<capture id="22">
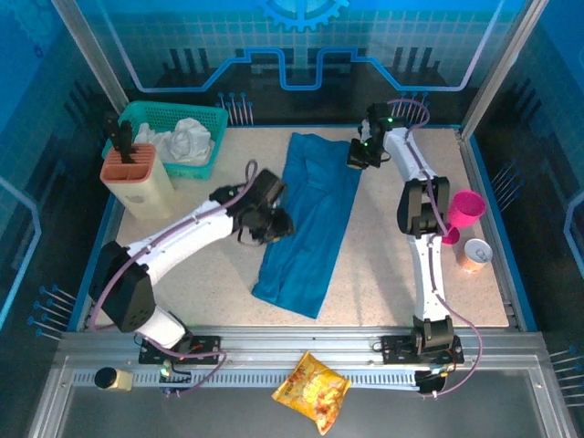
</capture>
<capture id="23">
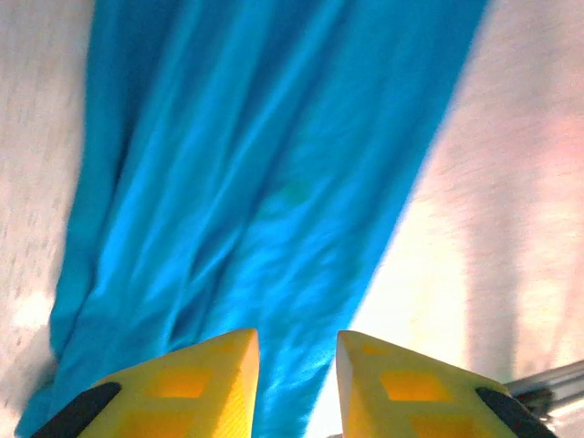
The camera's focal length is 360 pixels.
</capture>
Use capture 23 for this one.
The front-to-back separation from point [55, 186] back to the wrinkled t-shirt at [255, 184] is 35 millimetres.
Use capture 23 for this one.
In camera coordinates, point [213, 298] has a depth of 220 millimetres.
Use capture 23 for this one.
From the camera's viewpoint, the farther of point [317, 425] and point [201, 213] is point [317, 425].
